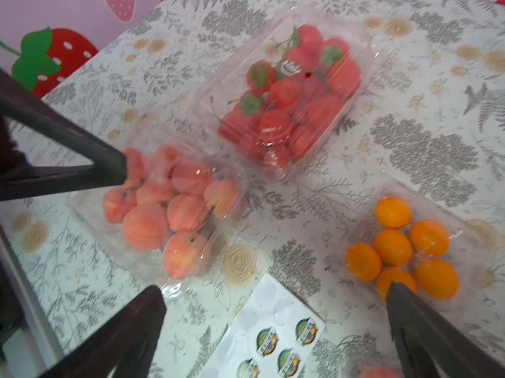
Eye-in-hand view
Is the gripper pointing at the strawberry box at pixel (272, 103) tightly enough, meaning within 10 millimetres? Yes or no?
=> no
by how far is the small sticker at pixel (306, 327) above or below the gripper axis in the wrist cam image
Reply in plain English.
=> I'd say 139 millimetres down.
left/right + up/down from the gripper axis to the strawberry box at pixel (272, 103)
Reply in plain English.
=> Go 4 millimetres left and 31 millimetres up.
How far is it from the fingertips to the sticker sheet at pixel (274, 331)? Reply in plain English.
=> The sticker sheet is 163 millimetres away.
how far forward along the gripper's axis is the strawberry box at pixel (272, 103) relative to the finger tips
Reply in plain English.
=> Still 212 millimetres.
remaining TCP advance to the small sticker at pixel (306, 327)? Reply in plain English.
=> I'd say 72 millimetres.
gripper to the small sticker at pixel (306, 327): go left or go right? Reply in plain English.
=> Right, no doubt.
